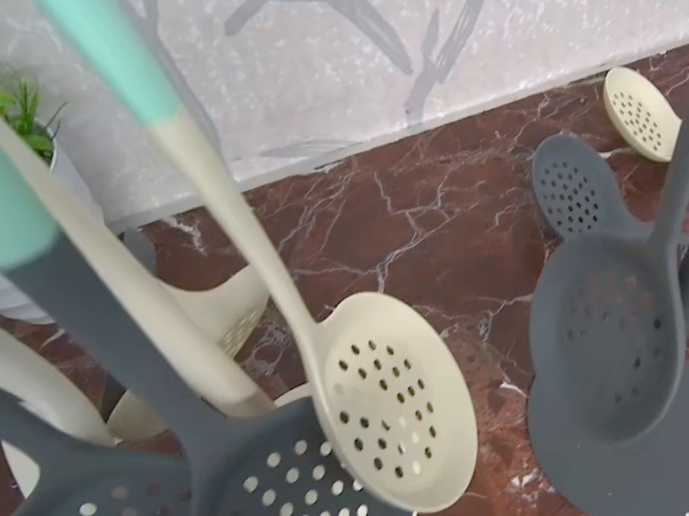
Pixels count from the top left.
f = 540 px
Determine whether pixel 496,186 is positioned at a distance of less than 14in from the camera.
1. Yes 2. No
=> 2.
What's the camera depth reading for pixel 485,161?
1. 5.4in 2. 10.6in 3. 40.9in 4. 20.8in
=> 4.
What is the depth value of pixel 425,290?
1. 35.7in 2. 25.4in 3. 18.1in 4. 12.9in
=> 3.
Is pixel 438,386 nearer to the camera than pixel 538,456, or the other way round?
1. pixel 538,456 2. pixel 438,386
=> 2.
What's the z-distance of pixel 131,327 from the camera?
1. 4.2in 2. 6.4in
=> 2.
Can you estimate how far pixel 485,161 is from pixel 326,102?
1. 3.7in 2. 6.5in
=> 2.
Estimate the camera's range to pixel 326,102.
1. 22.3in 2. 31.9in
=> 1.
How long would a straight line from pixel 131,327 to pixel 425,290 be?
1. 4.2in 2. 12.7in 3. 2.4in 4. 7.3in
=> 2.
